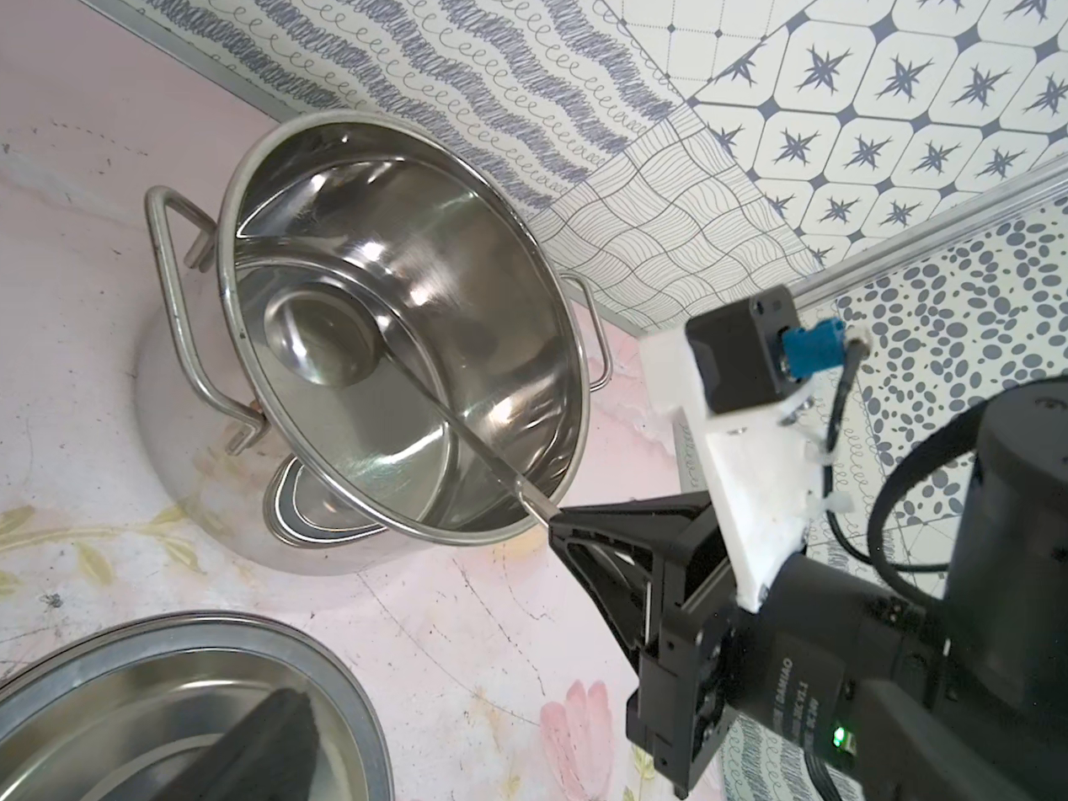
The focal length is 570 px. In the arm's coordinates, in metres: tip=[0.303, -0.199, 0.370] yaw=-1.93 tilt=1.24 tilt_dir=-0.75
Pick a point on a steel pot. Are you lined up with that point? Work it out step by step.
Steel pot: at (327, 478)
Spot straight below the gripper: (86, 778)
Gap right in the picture ≈ 0.016 m
Gap up in the picture ≈ 0.106 m
Picture right, in the arm's axes = (cos(yaw), sin(yaw)) = (cos(-1.93), sin(-1.93)) = (-0.352, -0.936)
Picture up, in the arm's axes = (-sin(yaw), cos(yaw)) = (0.936, -0.352)
Move = gap right × picture right + gap up × picture up = 0.016 × (-0.352, -0.936) + 0.106 × (0.936, -0.352) = (0.094, -0.052) m
Target = tip + move = (0.303, -0.199) + (0.094, -0.052) = (0.397, -0.251) m
Length of the move = √(0.094² + (-0.052)²) = 0.107 m
Lined up (within 0.02 m)? 0.107 ≥ 0.02, so no
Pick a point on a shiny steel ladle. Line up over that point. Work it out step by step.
Shiny steel ladle: at (310, 341)
Spot straight below the gripper: (86, 778)
Gap right in the picture ≈ 0.010 m
Gap up in the picture ≈ 0.218 m
Picture right, in the arm's axes = (cos(yaw), sin(yaw)) = (cos(-1.93), sin(-1.93)) = (-0.352, -0.936)
Picture up, in the arm's axes = (-sin(yaw), cos(yaw)) = (0.936, -0.352)
Move = gap right × picture right + gap up × picture up = 0.010 × (-0.352, -0.936) + 0.218 × (0.936, -0.352) = (0.201, -0.086) m
Target = tip + move = (0.303, -0.199) + (0.201, -0.086) = (0.504, -0.285) m
Length of the move = √(0.201² + (-0.086)²) = 0.219 m
Lined up to begin with (within 0.02 m)? 0.219 ≥ 0.02, so no
